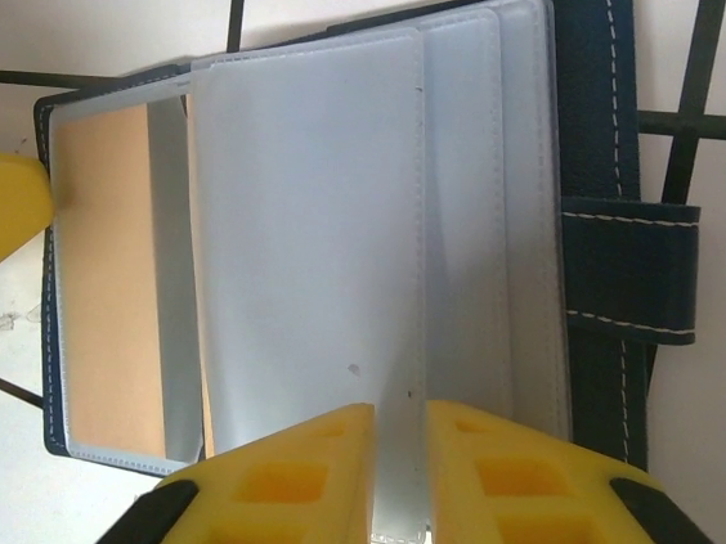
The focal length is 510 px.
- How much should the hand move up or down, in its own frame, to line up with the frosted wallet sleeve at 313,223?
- Up 0.031 m.
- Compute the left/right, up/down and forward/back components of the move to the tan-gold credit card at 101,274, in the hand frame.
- Left 0.075 m, then up 0.007 m, then forward 0.043 m.
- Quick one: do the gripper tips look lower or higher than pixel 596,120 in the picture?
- Lower.
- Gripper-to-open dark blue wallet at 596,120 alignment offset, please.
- Right 0.033 m, then up 0.052 m.
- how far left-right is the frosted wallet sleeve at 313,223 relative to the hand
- Left 0.017 m.
